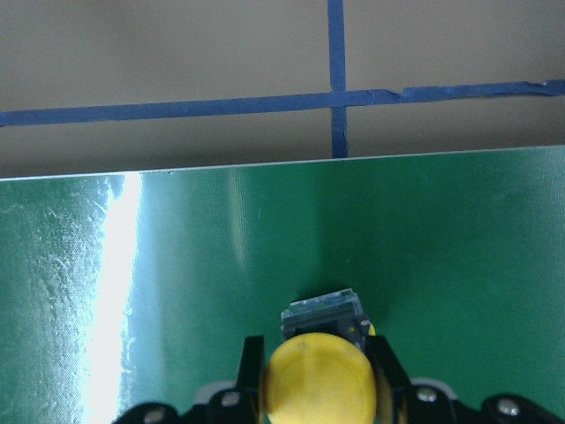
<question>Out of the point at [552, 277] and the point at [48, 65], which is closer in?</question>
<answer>the point at [552, 277]</answer>
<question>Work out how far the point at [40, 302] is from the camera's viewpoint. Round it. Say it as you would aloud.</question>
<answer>twenty-one centimetres</answer>
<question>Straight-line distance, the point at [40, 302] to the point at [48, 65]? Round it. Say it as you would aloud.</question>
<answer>sixteen centimetres</answer>
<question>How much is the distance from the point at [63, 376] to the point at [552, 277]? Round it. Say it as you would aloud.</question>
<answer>twenty-five centimetres</answer>
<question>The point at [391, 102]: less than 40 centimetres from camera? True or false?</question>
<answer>true</answer>
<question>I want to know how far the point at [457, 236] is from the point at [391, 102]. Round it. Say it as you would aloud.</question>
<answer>eleven centimetres</answer>
